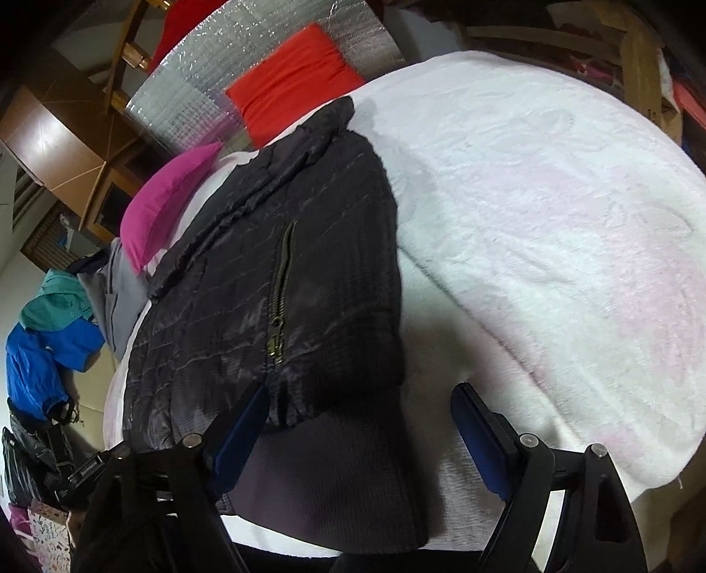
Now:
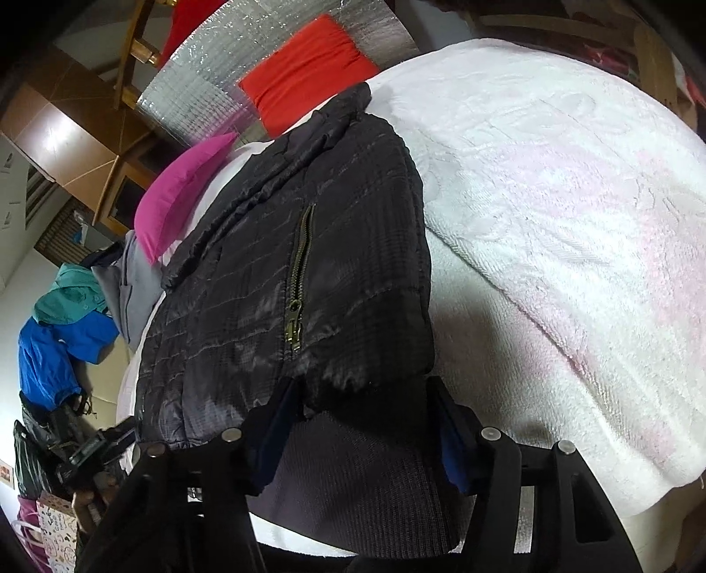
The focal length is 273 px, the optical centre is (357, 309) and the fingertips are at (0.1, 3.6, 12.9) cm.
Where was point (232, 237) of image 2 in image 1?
[217, 250]
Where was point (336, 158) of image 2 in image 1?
[316, 176]
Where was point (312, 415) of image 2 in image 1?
[295, 424]
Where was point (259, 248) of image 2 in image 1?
[243, 263]
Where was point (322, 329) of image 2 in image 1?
[302, 345]
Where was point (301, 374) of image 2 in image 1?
[282, 386]
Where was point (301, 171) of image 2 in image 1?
[284, 187]
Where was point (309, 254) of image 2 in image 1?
[290, 273]
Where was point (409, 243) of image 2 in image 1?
[380, 266]
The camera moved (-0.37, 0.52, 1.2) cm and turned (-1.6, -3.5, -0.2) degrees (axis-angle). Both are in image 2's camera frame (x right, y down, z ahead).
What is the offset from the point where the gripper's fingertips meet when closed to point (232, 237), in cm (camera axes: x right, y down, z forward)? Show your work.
Match in image 1: (217, 250)
Lens distortion: too large to triangulate
Depth by eye ≈ 29.7 cm
Right of the camera ≈ -15.2 cm
Down from the camera ≈ -8.7 cm
From the fingertips = (right, down, depth) − fingertips = (-15.2, -8.7, 29.7) − (0.1, 3.6, 12.9) = (-15.3, -12.3, 16.8) cm
Between the fingers? no
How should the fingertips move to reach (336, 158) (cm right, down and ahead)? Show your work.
Match in image 1: (316, 176)
Lens distortion: too large to triangulate
Depth by eye ≈ 22.3 cm
Right of the camera ≈ -2.0 cm
Down from the camera ≈ -14.0 cm
From the fingertips = (right, down, depth) − fingertips = (-2.0, -14.0, 22.3) − (0.1, 3.6, 12.9) = (-2.1, -17.6, 9.4) cm
Between the fingers? no
